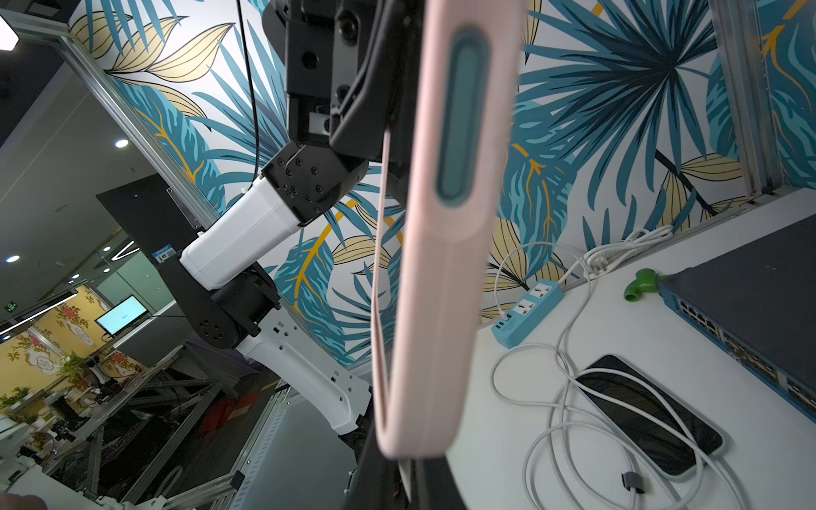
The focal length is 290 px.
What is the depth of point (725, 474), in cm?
28.6
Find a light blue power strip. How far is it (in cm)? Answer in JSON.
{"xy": [511, 330], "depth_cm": 55.9}
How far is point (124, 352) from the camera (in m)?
0.70
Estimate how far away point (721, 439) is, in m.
0.30
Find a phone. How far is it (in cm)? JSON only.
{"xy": [670, 454], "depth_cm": 31.6}
